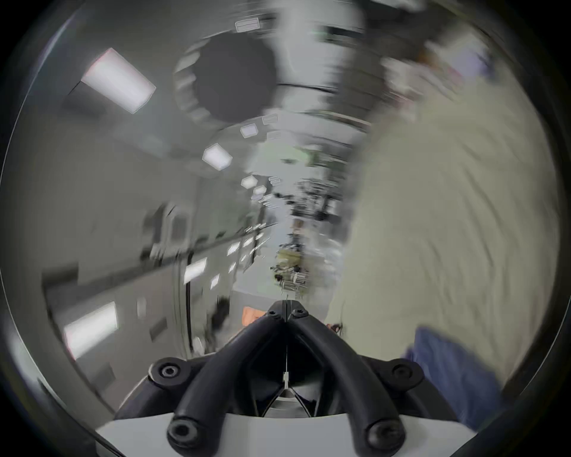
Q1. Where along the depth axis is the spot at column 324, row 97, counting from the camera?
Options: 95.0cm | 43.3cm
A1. 95.0cm

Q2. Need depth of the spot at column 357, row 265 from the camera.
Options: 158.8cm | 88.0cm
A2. 88.0cm

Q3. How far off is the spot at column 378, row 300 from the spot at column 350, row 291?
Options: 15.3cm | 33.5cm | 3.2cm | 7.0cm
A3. 33.5cm

